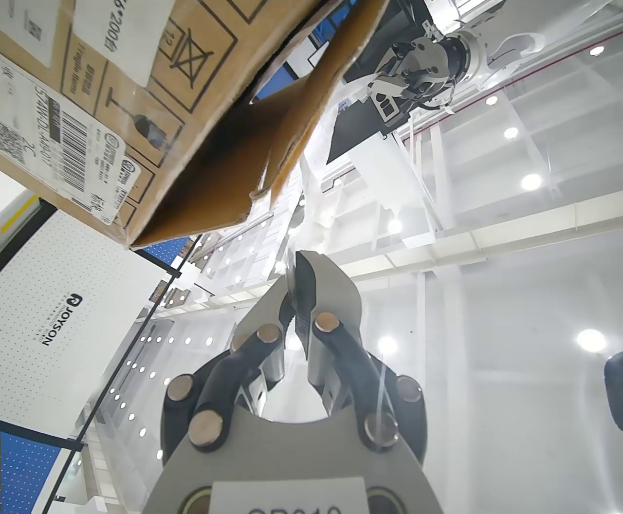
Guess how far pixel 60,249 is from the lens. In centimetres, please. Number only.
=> 166.9
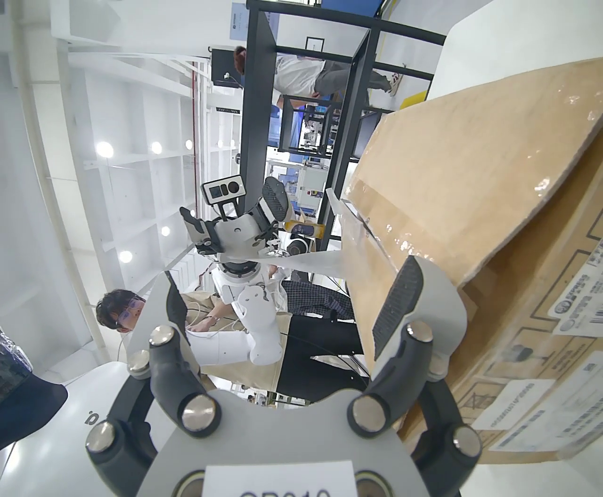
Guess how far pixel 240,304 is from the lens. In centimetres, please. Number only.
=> 43.7
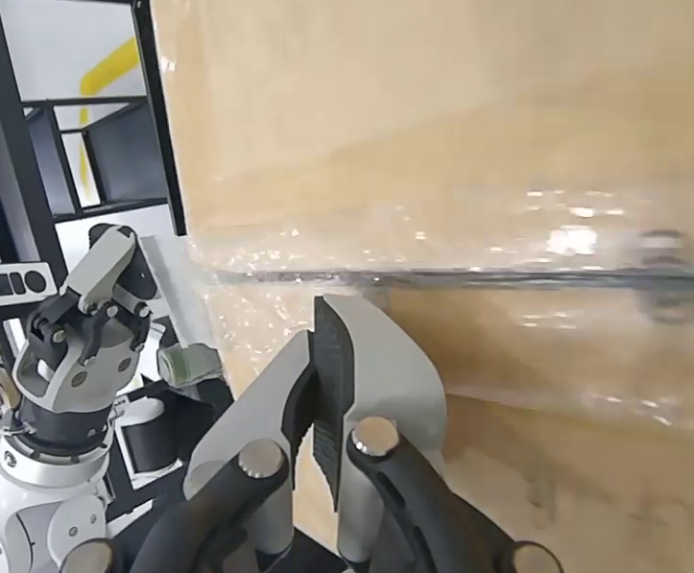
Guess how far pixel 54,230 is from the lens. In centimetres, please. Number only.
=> 48.8
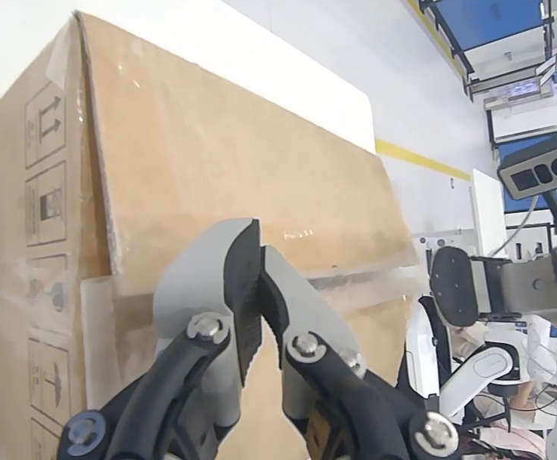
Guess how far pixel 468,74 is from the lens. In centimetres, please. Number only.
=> 512.1
